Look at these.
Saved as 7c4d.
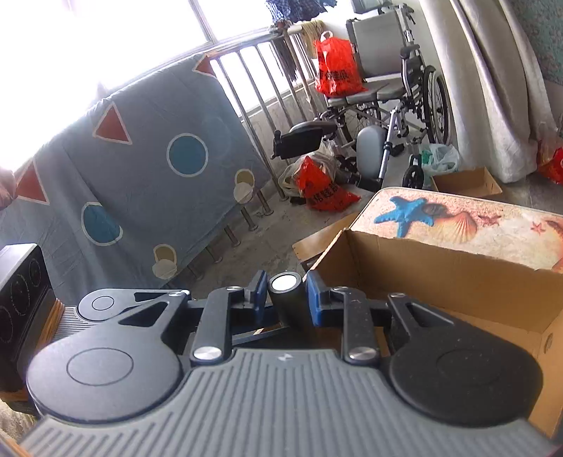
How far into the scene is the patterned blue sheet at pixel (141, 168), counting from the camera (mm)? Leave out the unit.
1093
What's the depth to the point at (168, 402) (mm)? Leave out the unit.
36
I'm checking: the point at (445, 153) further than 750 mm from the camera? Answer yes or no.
yes
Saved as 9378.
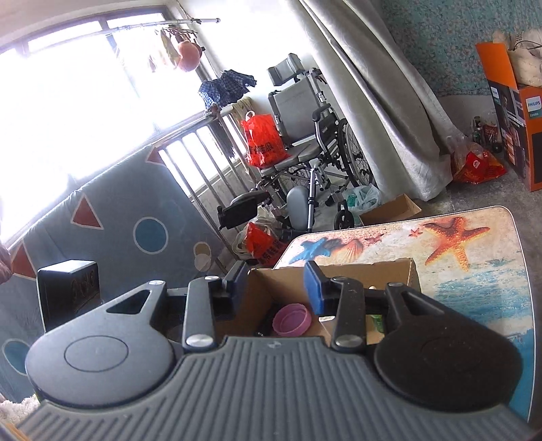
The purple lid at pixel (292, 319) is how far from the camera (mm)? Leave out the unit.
463
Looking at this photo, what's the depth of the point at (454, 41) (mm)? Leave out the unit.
1083
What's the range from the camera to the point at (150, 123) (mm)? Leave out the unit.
1694
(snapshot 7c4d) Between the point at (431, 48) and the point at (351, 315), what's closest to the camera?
point at (351, 315)
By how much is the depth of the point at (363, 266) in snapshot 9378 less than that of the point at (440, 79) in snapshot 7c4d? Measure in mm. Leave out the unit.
813
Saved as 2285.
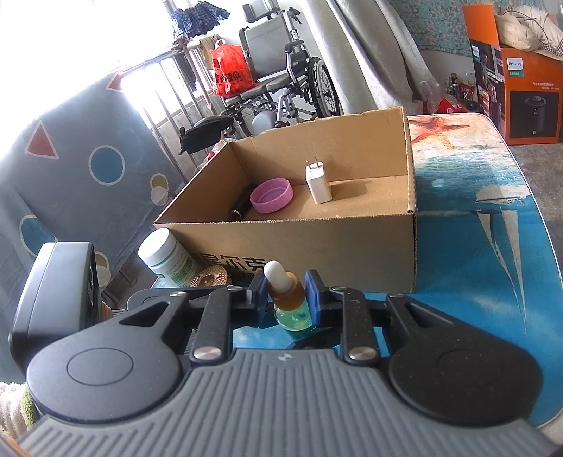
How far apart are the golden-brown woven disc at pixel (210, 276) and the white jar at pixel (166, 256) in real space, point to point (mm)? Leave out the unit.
61
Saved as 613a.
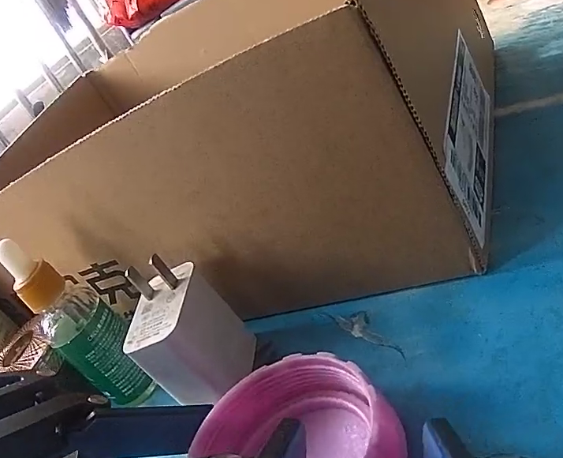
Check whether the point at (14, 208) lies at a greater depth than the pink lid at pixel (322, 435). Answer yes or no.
yes
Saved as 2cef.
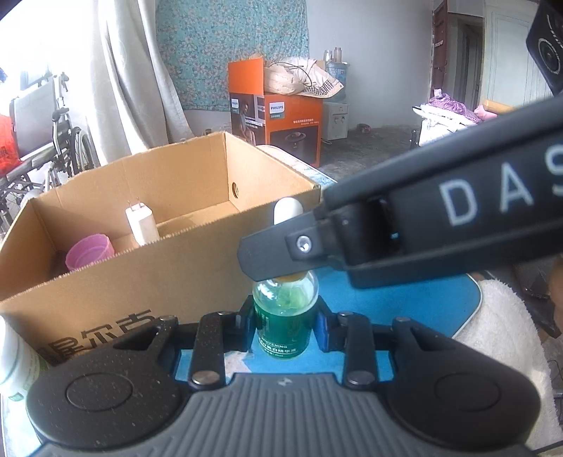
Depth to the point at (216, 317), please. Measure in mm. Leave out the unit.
97
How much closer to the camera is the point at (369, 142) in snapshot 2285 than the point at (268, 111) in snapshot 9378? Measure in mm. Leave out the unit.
1690
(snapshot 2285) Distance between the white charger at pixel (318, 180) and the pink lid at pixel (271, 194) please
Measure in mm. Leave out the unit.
113
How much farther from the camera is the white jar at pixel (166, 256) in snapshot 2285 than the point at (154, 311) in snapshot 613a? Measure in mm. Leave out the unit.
64
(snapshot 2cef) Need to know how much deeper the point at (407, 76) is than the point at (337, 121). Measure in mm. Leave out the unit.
375
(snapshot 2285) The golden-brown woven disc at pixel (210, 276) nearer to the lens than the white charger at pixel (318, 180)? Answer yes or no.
yes
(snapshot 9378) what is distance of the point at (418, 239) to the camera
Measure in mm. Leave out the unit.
476
